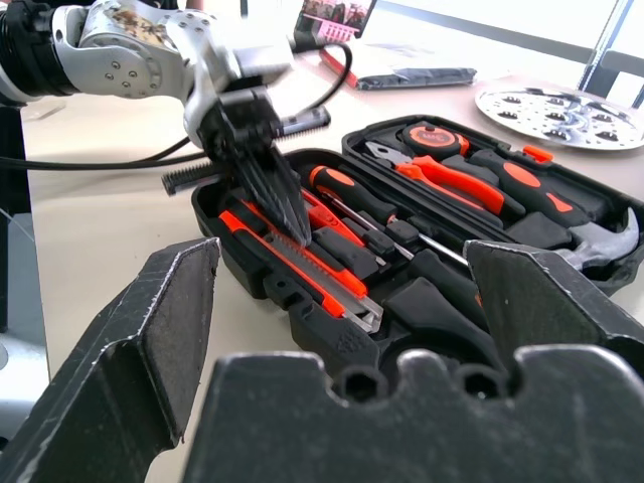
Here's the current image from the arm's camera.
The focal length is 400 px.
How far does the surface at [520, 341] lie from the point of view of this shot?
7.9 cm
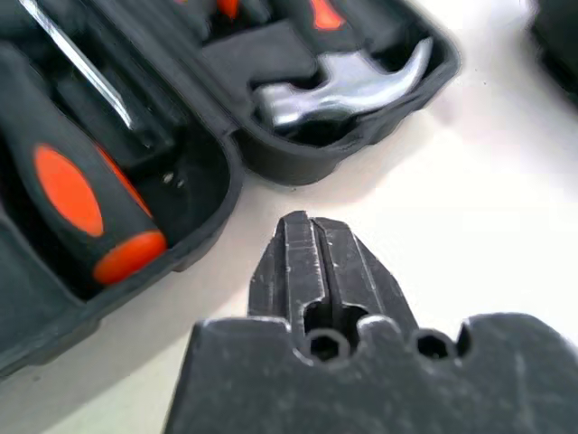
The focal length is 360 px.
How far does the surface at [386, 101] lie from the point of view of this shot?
17.0 cm
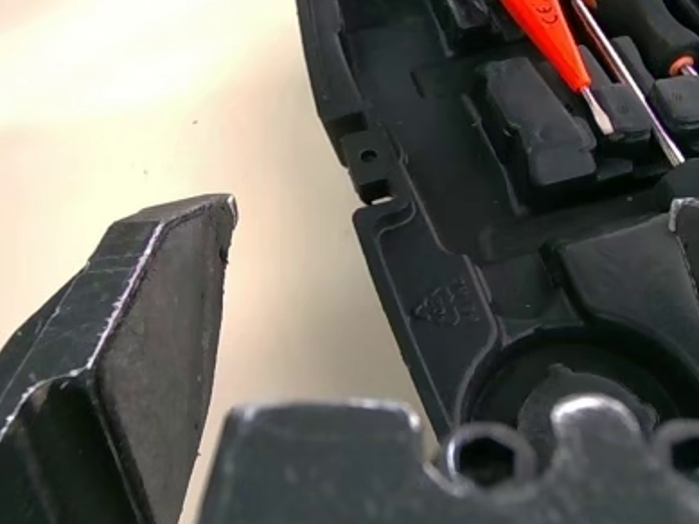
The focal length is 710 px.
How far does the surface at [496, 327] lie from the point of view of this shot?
17.3 cm
